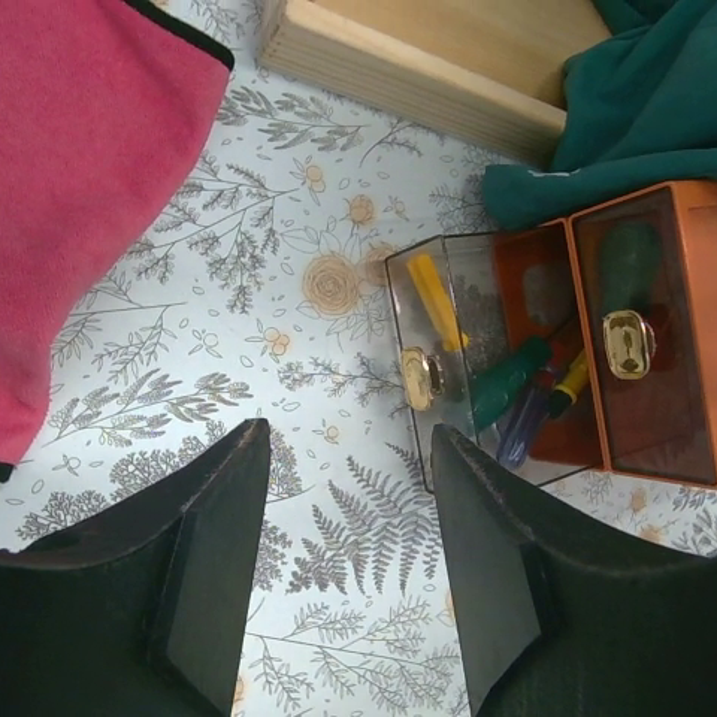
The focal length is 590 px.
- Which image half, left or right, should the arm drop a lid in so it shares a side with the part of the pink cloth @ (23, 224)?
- left
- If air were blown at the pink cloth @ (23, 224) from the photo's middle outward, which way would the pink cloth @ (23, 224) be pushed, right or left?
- left
